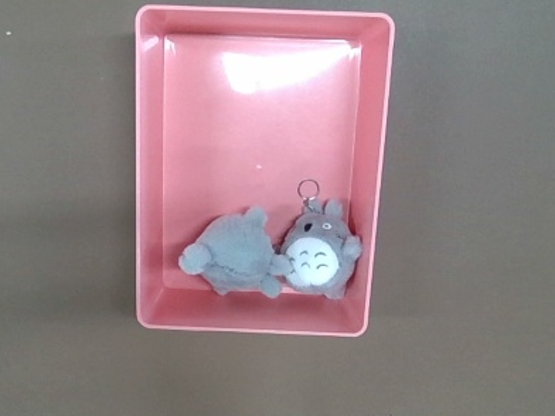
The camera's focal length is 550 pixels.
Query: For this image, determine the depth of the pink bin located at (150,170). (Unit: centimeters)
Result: 57.9 cm
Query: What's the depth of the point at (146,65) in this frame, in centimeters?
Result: 54.1 cm
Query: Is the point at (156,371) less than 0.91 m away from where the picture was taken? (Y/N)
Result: Y
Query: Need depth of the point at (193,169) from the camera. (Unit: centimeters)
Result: 63.3 cm
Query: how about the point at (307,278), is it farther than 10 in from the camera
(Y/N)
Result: Y
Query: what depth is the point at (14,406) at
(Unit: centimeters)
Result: 67.7 cm
